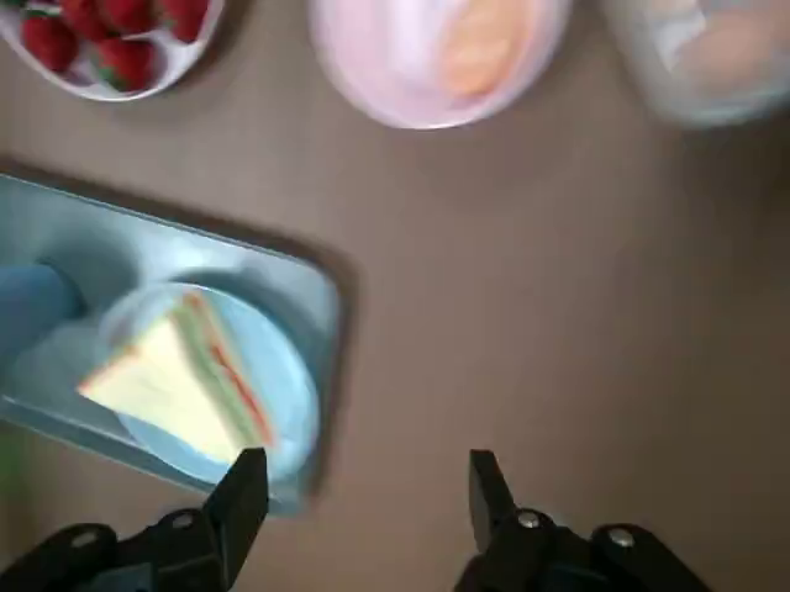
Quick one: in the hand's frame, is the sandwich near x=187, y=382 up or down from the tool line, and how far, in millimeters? Down by 23 mm
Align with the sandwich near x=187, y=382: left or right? Left
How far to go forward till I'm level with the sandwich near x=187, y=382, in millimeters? About 168 mm
